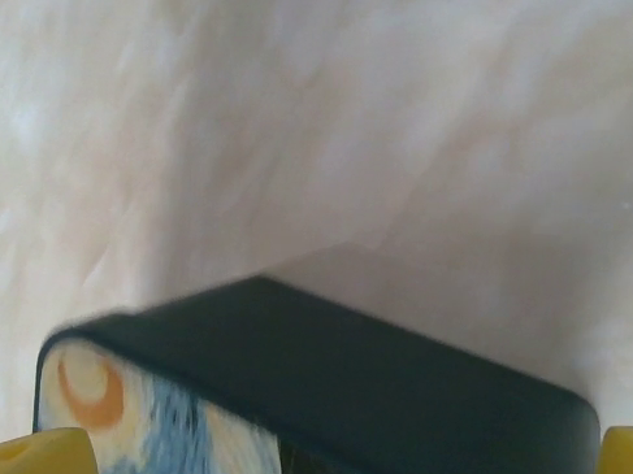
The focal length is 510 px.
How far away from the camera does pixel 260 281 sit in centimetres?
17.3

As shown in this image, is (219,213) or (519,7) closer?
(519,7)

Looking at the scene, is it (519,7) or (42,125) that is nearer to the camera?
(519,7)

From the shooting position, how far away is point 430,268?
15.2cm

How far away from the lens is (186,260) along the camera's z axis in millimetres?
194

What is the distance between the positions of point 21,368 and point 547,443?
24.0 centimetres

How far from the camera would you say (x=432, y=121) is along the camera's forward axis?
14.7 cm

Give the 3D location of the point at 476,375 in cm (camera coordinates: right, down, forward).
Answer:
(4.3, 3.7, 13.3)

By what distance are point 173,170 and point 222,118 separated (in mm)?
29

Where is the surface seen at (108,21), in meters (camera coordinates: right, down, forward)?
(-0.078, -0.081, 0.198)

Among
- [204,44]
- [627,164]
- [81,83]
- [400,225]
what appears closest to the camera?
[627,164]

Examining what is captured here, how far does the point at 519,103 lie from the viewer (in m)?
0.136

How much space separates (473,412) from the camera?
4.39 inches

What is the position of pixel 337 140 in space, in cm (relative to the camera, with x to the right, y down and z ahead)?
(0.7, -3.0, 16.2)

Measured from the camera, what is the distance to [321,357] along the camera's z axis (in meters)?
0.122

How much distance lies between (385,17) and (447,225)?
0.207ft

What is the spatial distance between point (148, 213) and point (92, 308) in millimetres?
54

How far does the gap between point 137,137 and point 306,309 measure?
98mm

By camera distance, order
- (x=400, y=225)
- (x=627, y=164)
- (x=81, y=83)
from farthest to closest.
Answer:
1. (x=81, y=83)
2. (x=400, y=225)
3. (x=627, y=164)

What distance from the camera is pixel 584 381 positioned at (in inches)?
5.34

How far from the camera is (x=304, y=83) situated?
0.539 feet

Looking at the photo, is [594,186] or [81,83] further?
[81,83]

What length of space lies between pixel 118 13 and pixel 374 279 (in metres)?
0.137
